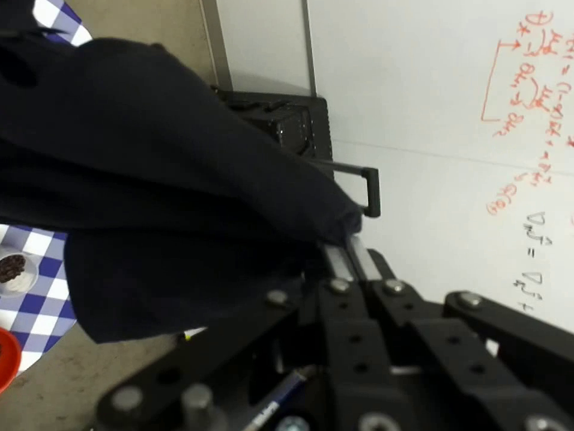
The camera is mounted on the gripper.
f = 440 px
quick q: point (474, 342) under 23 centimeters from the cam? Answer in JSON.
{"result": true}

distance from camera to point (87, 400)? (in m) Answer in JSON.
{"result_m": 1.932}

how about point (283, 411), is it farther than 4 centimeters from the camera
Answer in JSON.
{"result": true}

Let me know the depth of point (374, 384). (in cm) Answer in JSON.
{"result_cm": 8.4}

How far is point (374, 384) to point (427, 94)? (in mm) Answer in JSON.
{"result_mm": 1407}

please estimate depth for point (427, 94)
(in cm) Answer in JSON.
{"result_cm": 137.1}

